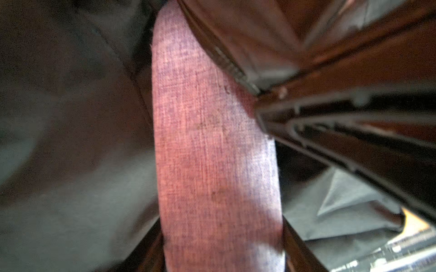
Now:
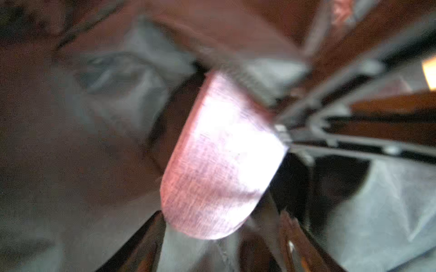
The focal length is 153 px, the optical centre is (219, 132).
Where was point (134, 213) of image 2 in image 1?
[113, 141]
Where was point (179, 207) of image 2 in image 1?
moved
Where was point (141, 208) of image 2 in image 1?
[119, 137]
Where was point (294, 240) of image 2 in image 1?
on the gripper
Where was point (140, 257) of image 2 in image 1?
on the gripper
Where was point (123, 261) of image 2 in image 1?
on the gripper
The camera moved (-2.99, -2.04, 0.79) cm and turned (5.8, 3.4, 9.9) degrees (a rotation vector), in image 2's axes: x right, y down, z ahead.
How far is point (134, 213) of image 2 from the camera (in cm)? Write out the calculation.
Match in image 1: (113, 141)
Lens distortion: small, but non-square pixels can throw off triangulation
Estimated depth ≈ 11.1 cm
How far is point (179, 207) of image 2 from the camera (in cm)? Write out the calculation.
Match in image 1: it moved, so can't triangulate
Estimated depth ≈ 8.5 cm
